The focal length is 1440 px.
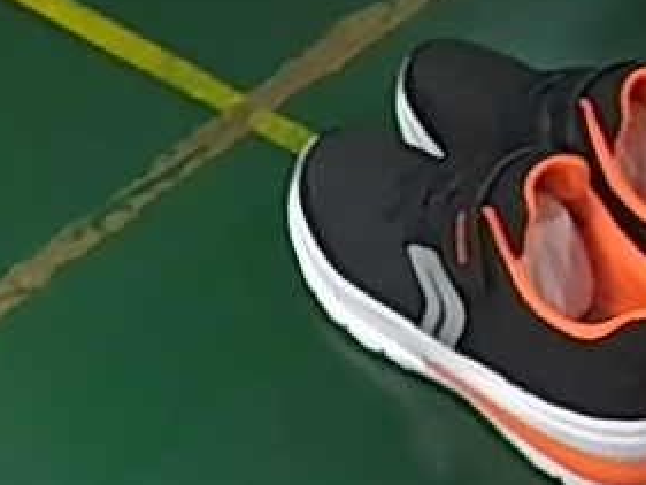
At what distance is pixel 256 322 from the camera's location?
2.510 ft

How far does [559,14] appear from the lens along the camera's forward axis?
110.8cm

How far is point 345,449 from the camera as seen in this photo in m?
0.723

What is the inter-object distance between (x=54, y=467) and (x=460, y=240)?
0.248 metres

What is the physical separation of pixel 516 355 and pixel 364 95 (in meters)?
0.268

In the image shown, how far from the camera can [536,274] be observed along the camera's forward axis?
686 millimetres

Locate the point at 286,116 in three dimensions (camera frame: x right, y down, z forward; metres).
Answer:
(-0.023, -0.078, 0.902)

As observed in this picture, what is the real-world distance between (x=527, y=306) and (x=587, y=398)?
0.051m

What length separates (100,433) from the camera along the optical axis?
0.749 metres

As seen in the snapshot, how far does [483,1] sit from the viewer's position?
1158 millimetres

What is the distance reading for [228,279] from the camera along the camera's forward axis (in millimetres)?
783

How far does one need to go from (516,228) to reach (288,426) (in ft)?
0.529

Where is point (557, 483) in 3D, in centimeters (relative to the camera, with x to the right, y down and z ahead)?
(11.5, 11.9, 69.9)

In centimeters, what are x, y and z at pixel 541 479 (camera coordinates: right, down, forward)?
(10.9, 11.8, 70.7)

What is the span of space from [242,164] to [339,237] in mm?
119

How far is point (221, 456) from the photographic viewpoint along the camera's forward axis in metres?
0.735

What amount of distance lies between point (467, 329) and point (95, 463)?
20.9 centimetres

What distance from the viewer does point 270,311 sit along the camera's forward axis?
0.771m
